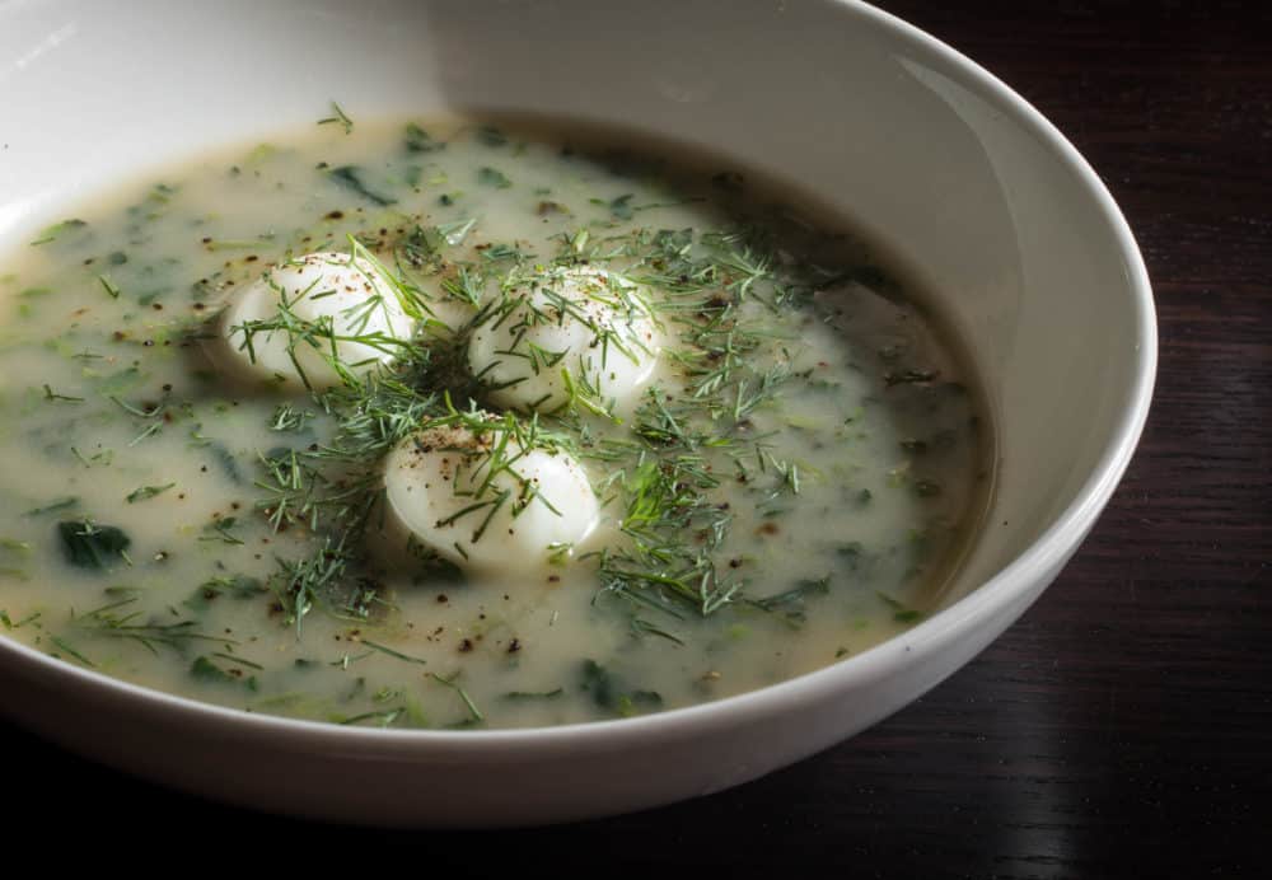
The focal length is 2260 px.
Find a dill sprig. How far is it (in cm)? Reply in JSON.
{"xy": [141, 628], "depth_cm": 30.2}
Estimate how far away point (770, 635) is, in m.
0.302
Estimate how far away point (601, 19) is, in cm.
39.9
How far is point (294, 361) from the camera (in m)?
0.338
